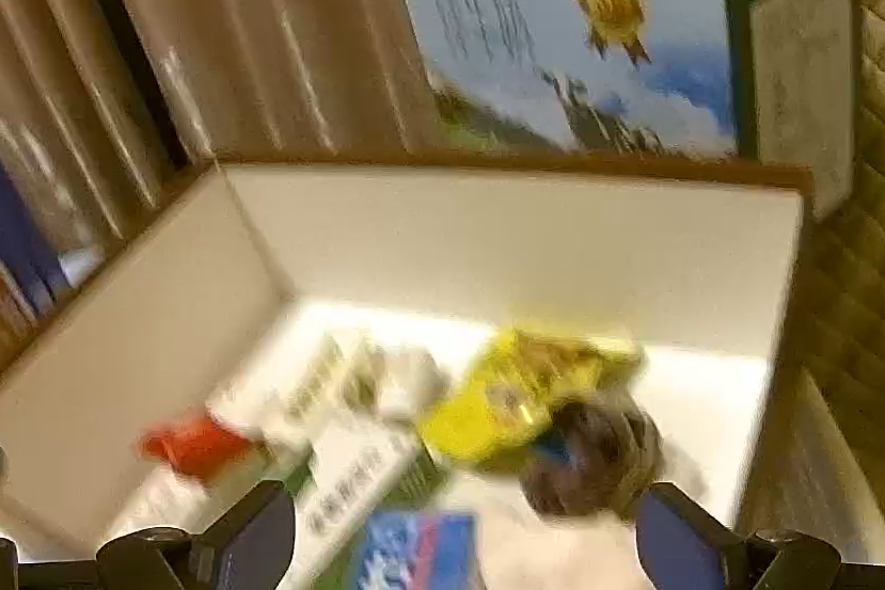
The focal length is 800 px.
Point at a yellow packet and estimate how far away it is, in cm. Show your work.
Location: (523, 375)
Endpoints: (430, 444), (582, 339)
Apparent size = √((582 − 430)² + (444 − 339)²) = 185 px
True size ≈ 9.5 cm
Depth = focal length × true size ÷ apparent size = 800 × 9.5 ÷ 185 = 41.1 cm
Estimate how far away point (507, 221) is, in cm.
39.0
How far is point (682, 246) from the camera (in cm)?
35.2
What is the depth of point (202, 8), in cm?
130.3
